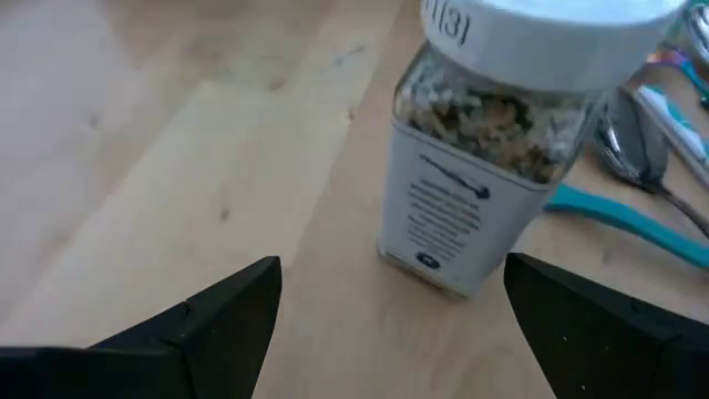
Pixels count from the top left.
* **camera-to-spot at pixel column 480, row 152 distance:** 79 mm
* **measured depth of the spot at pixel column 181, row 36:** 243 mm
* **the spot at pixel column 208, row 170 observed depth:** 174 mm
* **closer one (the spot at pixel column 285, row 28, the spot at pixel column 127, row 313):** the spot at pixel column 127, row 313
* **closer to camera (the spot at pixel column 400, row 62 vs the spot at pixel column 250, row 122):** the spot at pixel column 250, row 122
* **the spot at pixel column 208, row 170 ↔ the spot at pixel column 250, row 122 distance:** 37 mm
